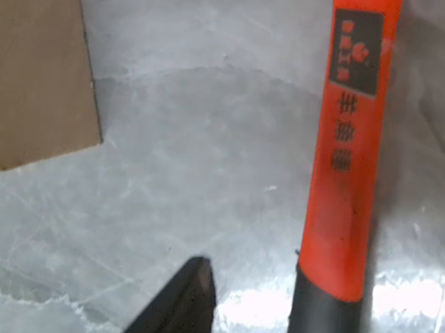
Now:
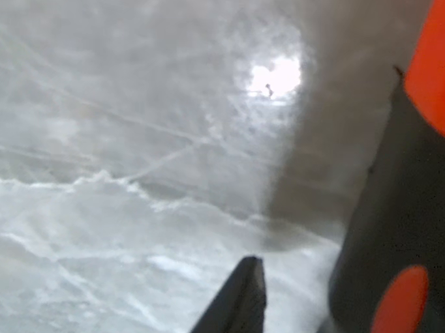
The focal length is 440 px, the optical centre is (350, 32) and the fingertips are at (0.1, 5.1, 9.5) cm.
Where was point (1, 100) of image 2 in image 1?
[28, 237]
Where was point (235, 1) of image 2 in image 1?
[166, 198]
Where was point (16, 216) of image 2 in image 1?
out of view
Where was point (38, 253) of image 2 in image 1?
out of view
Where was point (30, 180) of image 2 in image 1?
[19, 297]
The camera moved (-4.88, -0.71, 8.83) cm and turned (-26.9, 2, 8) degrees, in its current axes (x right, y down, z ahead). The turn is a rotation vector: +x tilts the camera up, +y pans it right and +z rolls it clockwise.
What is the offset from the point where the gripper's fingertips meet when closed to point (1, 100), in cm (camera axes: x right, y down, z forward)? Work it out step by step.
In image 1: (28, 237)
Lens distortion: small, but non-square pixels can throw off triangulation
Depth ≈ 9.8 cm
Right of the camera = (x - centre x) · depth / focal length = (1 - 350) · 9.8 / 440 = -7.8 cm
Down from the camera = (y - centre y) · depth / focal length = (100 - 32) · 9.8 / 440 = 1.5 cm
From the fingertips = (right, down, depth) - fingertips = (-7.8, 1.5, 9.8) - (0.1, 5.1, 9.5) = (-7.9, -3.6, 0.3) cm
If I closed now, would that point be between the fingertips? no
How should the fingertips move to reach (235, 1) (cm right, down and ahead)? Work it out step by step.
In image 1: (166, 198)
Lens distortion: small, but non-square pixels can throw off triangulation
Depth ≈ 7.6 cm
Right of the camera = (x - centre x) · depth / focal length = (235 - 350) · 7.6 / 440 = -2.0 cm
Down from the camera = (y - centre y) · depth / focal length = (1 - 32) · 7.6 / 440 = -0.5 cm
From the fingertips = (right, down, depth) - fingertips = (-2.0, -0.5, 7.6) - (0.1, 5.1, 9.5) = (-2.1, -5.6, -1.9) cm
If I closed now, would that point be between the fingertips? no
